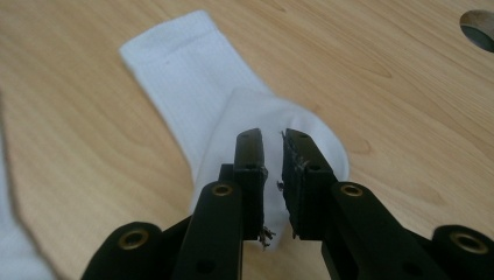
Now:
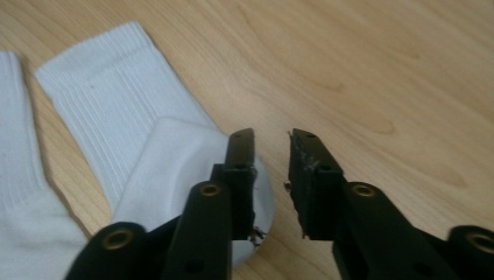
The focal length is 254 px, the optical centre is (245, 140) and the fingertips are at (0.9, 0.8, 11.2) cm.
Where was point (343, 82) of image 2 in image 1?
[318, 103]
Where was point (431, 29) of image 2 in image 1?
[401, 49]
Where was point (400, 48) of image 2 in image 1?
[373, 68]
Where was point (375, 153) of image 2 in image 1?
[353, 173]
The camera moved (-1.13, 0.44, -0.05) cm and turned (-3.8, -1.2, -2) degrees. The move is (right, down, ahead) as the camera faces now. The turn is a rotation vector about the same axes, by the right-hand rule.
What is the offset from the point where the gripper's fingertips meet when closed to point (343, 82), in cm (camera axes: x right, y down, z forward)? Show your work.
In image 1: (318, 103)
Lens distortion: small
Without the rotation = (318, 103) rotated by (3.8, 1.2, 2) degrees = (326, 88)
Disparity in x = 326 - 343 = -17 px
Pixels from centre = 326 - 245 = 81 px
Depth = (focal length × move right - pixels from centre × move ahead) / disparity = (254 × (-1.13) - 81 × (-0.05)) / (-17) = (-287.02 - (-4.05)) / (-17) = -282.97 / (-17) = 16.6 cm
Right of the camera = (x - centre x) × depth / focal length = (343 - 245) × 16.6 / 254 = 6.4 cm
Down from the camera = (y - centre y) × depth / focal length = (82 - 140) × 16.6 / 254 = -3.8 cm
From the fingertips = (right, down, depth) - fingertips = (6.4, -3.8, 16.6) - (0.9, 0.8, 11.2) = (5.5, -4.6, 5.4) cm
Between the fingers? no
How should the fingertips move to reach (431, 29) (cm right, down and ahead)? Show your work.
In image 1: (401, 49)
Lens distortion: small
Without the rotation = (401, 49) rotated by (3.8, 1.2, 2) degrees = (416, 34)
Disparity in x = 416 - 431 = -15 px
Pixels from centre = 416 - 245 = 171 px
Depth = (focal length × move right - pixels from centre × move ahead) / disparity = (254 × (-1.13) - 171 × (-0.05)) / (-15) = (-287.02 - (-8.55)) / (-15) = -278.47 / (-15) = 18.6 cm
Right of the camera ≈ 13.8 cm
Down from the camera ≈ -8.2 cm
From the fingertips = (right, down, depth) - fingertips = (13.8, -8.2, 18.6) - (0.9, 0.8, 11.2) = (12.9, -9.0, 7.4) cm
Between the fingers? no
